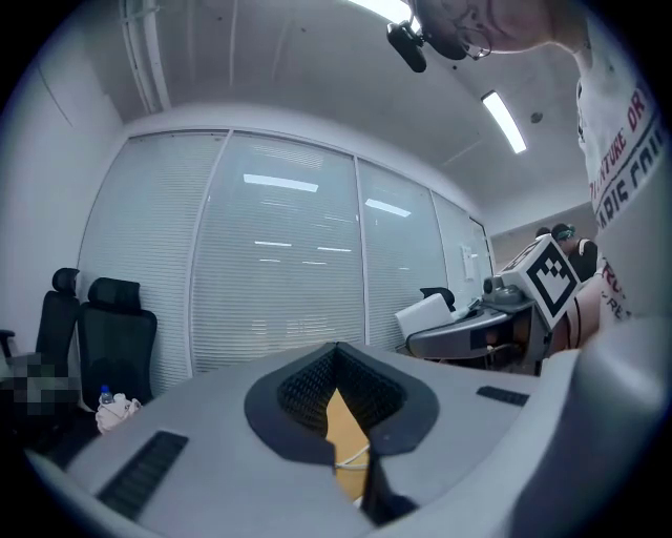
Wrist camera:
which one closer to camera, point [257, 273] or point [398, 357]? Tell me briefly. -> Point [398, 357] sits closer.
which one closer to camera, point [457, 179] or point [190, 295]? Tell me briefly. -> Point [190, 295] sits closer.
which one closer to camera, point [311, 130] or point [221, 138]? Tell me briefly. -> Point [221, 138] sits closer.
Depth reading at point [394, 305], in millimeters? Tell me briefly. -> The camera is 1134 millimetres from point [394, 305].
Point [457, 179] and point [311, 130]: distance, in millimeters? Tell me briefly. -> Around 2665 millimetres.
